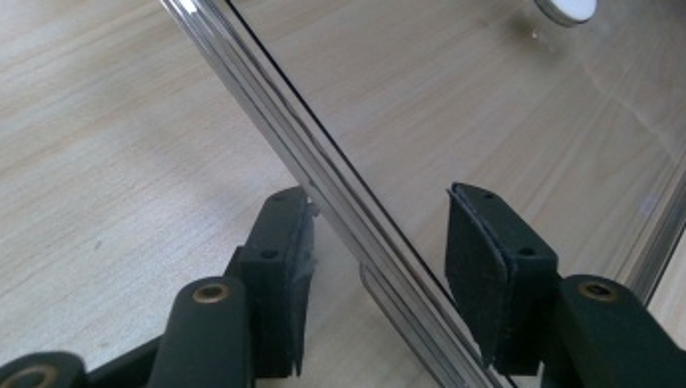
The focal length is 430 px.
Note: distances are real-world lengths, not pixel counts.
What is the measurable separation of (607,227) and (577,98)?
0.063 meters

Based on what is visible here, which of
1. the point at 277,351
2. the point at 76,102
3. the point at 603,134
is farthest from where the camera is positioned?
the point at 603,134

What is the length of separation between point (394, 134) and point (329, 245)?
56 mm

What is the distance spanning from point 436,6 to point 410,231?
118 millimetres

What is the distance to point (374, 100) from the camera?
0.159 m

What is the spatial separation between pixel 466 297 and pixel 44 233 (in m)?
0.104

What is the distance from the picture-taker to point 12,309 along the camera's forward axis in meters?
0.100

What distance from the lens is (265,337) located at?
7.4 cm

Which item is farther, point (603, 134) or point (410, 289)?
point (603, 134)

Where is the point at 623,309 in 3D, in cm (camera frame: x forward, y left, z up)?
(6.4, -4.2, -1.7)

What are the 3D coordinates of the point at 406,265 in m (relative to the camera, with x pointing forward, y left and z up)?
(0.114, -0.017, -0.019)

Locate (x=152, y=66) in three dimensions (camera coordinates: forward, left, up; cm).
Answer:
(13.8, 6.2, 4.1)

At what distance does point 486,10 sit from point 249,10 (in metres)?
0.111

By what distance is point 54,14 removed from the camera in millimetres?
136

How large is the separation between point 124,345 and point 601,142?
0.636 ft

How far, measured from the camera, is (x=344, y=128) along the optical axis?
14.9 cm

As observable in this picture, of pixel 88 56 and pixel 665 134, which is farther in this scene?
pixel 665 134

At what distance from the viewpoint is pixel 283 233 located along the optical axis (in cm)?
8.0

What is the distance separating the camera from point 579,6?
18.1cm

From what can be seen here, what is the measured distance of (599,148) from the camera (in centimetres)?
18.5

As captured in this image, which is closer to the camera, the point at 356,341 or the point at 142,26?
the point at 356,341

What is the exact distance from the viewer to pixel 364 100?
157 millimetres

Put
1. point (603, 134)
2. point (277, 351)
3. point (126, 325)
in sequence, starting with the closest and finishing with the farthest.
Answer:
point (277, 351)
point (126, 325)
point (603, 134)
